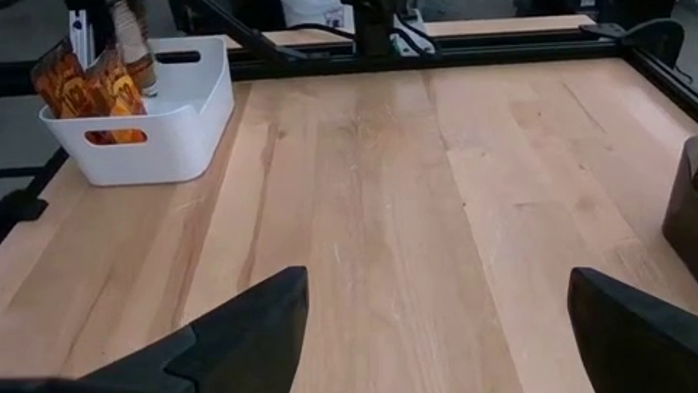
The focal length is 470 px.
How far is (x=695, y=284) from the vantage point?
33.7 cm

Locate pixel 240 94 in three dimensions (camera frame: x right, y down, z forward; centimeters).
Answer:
(-14.3, -13.5, 64.5)

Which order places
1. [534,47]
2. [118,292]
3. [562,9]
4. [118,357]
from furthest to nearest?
[562,9] → [534,47] → [118,292] → [118,357]

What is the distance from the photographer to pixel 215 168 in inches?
20.22

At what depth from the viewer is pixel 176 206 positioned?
47.0 centimetres

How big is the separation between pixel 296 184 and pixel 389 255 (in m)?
0.138

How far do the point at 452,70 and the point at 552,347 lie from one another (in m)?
0.451

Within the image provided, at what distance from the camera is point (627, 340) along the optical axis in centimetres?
7.9

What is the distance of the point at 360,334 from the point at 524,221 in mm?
183

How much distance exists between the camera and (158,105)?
0.627 metres

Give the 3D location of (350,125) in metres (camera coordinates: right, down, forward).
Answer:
(0.003, -0.084, 0.563)

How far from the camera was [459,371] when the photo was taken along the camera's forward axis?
0.305 metres

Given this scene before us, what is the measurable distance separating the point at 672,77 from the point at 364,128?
399 millimetres

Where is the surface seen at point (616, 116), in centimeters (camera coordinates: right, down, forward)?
(31.7, -9.5, 53.1)

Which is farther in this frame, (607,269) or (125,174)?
(125,174)

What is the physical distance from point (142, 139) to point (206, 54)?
0.189 metres

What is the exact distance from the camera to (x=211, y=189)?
486 mm

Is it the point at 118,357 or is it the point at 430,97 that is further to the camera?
the point at 430,97

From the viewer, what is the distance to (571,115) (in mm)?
542

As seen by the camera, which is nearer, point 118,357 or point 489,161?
point 118,357

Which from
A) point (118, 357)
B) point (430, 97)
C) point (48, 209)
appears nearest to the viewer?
point (118, 357)

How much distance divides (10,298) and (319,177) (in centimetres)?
27.2

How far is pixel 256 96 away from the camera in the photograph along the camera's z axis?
0.638m
